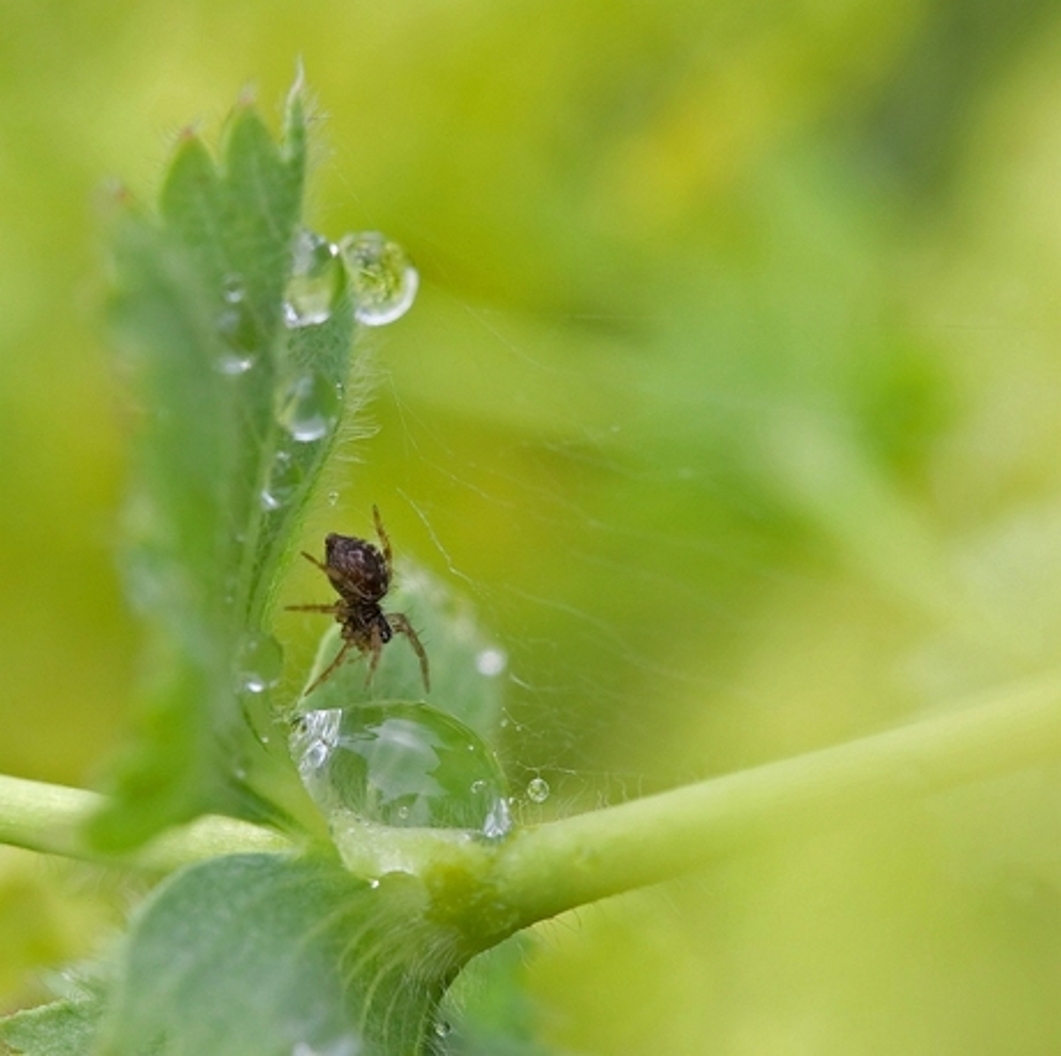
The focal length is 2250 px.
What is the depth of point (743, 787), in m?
0.045
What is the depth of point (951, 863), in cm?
7.7
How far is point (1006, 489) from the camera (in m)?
0.085
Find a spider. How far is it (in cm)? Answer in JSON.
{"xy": [360, 600], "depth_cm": 5.7}
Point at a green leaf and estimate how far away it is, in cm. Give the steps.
Location: (215, 459)
Opposite edges: (181, 819), (250, 107)
Apparent span = √((250 - 181)² + (819 - 107)²) = 715 px
True span ≈ 1.3 cm
Depth = focal length · true span / apparent span = 2250 · 1.3 / 715 = 4.1 cm
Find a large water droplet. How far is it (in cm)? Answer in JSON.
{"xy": [400, 768], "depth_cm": 5.0}
